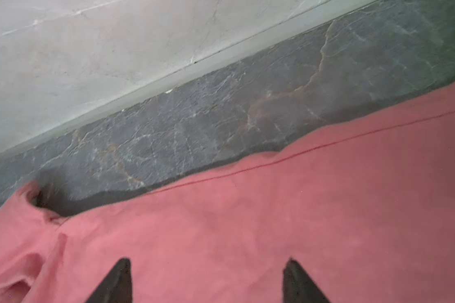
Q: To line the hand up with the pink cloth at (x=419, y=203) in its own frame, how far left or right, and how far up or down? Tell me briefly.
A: Shift 12.5 cm right and 2.9 cm down.
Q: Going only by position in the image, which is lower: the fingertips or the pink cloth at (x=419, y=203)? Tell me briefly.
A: In the image, the fingertips appear lower than the pink cloth at (x=419, y=203).
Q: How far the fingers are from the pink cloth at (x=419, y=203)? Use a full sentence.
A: Right now, the pink cloth at (x=419, y=203) is 14.1 cm from the gripper tips.
